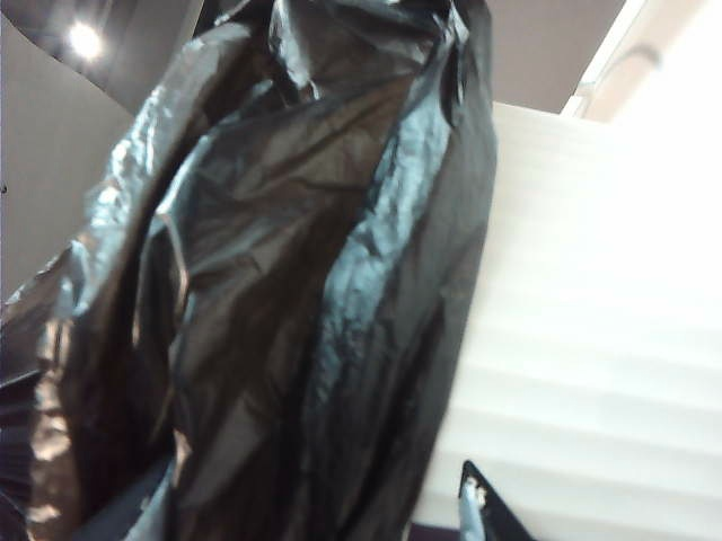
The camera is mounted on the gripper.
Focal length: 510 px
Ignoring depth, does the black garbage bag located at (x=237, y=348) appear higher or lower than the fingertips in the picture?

higher

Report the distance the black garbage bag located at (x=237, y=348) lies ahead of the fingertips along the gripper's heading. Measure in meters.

0.015

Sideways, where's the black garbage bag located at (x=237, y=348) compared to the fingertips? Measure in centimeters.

1.7 to the left

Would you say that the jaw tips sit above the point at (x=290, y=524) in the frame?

yes

